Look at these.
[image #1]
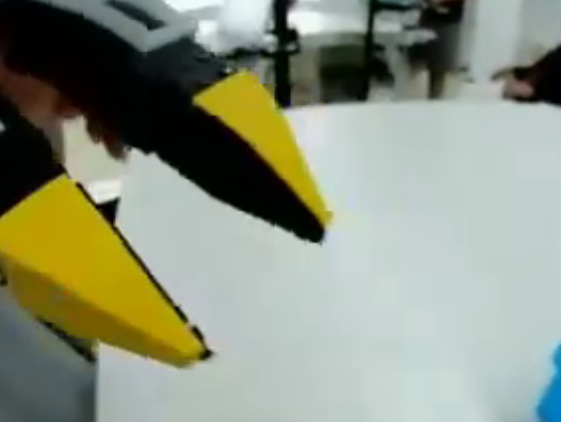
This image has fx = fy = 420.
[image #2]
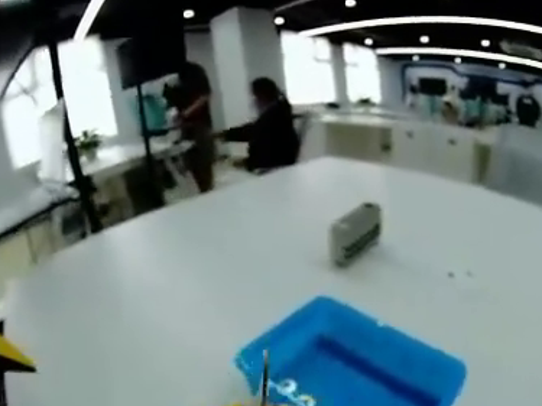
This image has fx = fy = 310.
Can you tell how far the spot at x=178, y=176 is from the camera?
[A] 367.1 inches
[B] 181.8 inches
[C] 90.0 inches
C
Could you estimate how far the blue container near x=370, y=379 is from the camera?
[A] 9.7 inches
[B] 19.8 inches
A
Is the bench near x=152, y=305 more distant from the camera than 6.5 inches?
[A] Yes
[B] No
A
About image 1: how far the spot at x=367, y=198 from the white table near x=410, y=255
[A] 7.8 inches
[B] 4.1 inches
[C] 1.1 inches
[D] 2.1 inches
B
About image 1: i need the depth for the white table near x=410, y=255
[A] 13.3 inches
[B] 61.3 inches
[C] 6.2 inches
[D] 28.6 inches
A
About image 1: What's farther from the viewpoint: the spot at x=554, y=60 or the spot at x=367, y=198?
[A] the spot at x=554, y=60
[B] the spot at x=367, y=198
A
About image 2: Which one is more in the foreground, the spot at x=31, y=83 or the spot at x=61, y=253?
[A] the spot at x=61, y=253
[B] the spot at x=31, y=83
A
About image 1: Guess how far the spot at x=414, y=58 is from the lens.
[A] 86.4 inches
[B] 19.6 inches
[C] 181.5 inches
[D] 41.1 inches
A
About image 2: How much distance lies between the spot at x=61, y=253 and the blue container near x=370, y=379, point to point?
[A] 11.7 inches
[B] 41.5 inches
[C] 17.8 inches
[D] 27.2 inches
D
